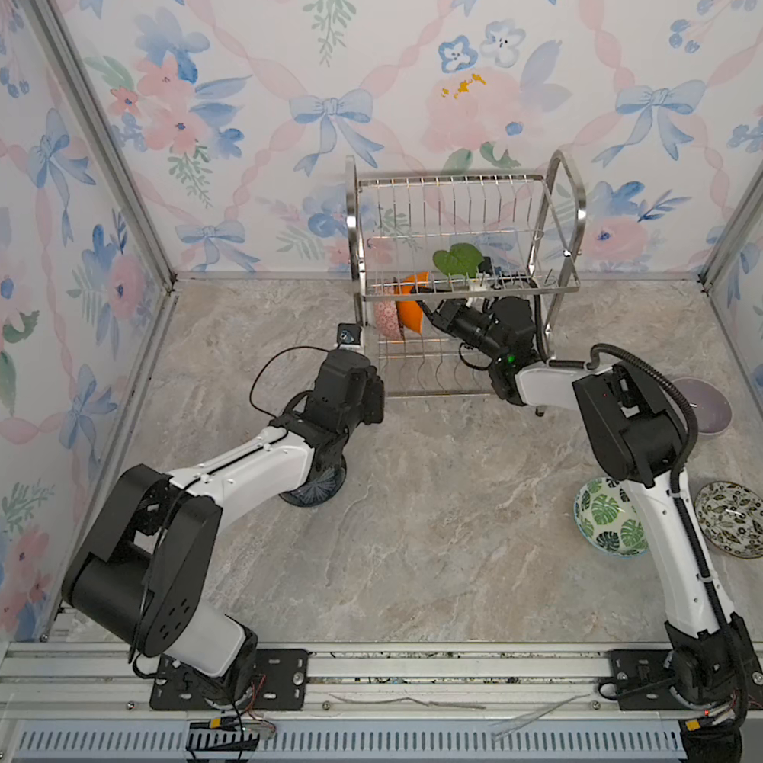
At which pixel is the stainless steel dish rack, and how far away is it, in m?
(415, 244), 1.208 m
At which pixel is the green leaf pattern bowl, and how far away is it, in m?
(604, 512), 0.896 m
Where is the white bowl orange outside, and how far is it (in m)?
(410, 312), 0.996 m
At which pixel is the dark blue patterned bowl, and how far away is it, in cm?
(323, 483), 91.1 cm
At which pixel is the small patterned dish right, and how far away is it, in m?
(735, 520), 0.884 m
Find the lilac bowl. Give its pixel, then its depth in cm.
(713, 413), 96.9 cm
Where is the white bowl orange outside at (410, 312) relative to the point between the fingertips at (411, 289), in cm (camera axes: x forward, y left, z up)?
-0.1, 0.3, -4.1
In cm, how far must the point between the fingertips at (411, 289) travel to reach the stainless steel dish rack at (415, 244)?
23.9
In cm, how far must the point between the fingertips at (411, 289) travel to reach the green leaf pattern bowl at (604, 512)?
48.0
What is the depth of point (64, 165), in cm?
91.6
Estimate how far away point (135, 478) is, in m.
0.48
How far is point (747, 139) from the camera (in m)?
1.02
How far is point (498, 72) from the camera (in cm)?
93.6
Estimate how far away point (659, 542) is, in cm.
66.7
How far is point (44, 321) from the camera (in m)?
0.86
